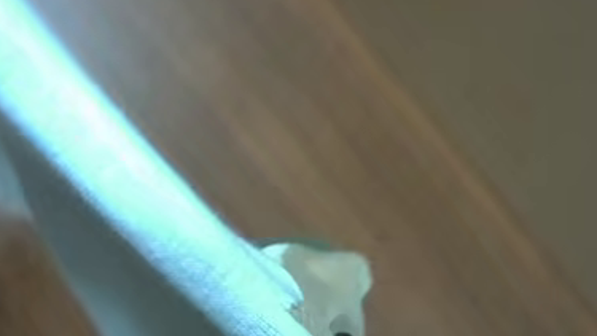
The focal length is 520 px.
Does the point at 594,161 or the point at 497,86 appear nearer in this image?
the point at 594,161

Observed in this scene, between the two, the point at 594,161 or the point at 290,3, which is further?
the point at 290,3

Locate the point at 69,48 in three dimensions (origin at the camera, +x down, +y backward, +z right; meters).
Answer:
(-0.094, -0.412, -0.179)

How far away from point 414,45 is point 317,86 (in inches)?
3.81

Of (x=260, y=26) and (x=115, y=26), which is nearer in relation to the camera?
(x=115, y=26)

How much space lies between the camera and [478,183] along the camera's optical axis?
0.51m

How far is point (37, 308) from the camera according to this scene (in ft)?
1.13

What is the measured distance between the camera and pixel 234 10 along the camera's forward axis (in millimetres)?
478

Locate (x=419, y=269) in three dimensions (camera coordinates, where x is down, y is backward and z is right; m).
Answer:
(0.090, -0.451, 0.107)

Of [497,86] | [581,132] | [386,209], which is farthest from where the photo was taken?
[386,209]

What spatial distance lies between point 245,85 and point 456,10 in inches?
7.36

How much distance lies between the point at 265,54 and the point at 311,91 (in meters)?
0.05

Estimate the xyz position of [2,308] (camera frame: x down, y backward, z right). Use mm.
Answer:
(89, -337, -188)

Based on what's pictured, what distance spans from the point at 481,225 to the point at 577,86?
0.556 ft

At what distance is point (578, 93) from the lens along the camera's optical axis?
14.66 inches

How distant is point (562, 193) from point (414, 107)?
0.16m

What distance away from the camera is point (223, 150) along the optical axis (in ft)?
1.40

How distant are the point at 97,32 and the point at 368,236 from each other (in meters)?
0.28

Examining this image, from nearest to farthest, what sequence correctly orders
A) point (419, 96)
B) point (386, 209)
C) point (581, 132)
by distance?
point (581, 132), point (386, 209), point (419, 96)

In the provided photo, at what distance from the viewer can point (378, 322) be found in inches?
16.52

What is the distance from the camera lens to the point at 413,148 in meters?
0.49

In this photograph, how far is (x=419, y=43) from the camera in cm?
46.2

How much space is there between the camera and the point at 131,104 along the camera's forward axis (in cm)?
41.3
